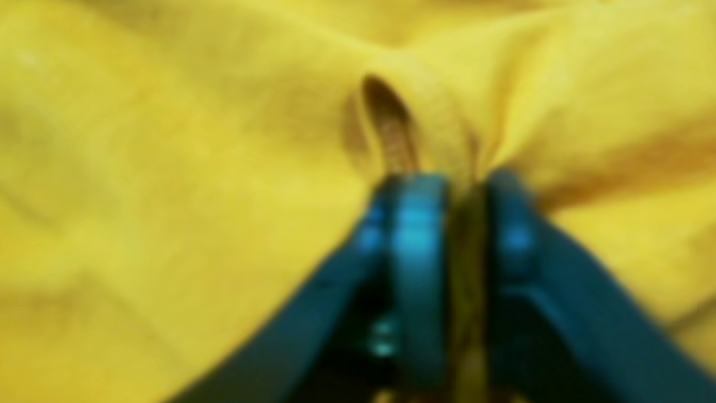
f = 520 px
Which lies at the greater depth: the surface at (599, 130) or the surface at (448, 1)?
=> Farther: the surface at (448, 1)
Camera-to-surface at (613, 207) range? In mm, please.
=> Looks like 107 mm.
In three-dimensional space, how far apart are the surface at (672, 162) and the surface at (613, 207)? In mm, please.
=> I'd say 16 mm.
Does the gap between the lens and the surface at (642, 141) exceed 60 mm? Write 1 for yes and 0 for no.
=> 1
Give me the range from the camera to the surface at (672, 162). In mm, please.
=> It's 105 mm away.
